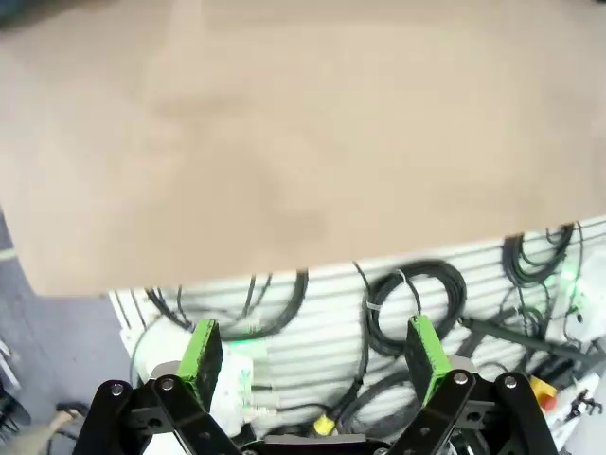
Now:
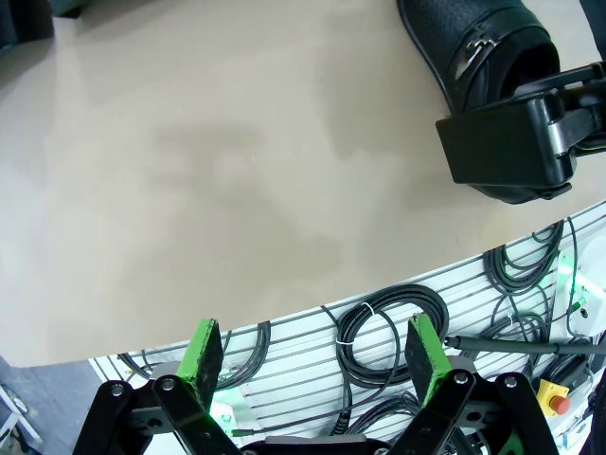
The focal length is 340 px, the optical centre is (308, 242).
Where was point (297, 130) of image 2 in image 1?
[395, 97]
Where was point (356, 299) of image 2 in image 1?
[389, 265]
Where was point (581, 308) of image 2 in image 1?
[578, 312]
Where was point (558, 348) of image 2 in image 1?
[552, 348]
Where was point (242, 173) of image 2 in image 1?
[343, 124]
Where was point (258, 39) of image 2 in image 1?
[374, 14]
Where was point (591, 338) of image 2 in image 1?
[580, 346]
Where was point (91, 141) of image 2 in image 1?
[202, 66]
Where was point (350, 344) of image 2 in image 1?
[378, 310]
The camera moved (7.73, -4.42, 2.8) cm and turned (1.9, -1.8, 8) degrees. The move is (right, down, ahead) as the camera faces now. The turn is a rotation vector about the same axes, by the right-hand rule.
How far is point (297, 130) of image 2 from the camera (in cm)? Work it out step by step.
In image 1: (395, 97)
Lens distortion: too large to triangulate
Depth by eye ≈ 25.6 cm
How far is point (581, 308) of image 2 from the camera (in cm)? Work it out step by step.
In image 1: (578, 312)
Lens distortion: too large to triangulate
Depth by eye ≈ 49.4 cm
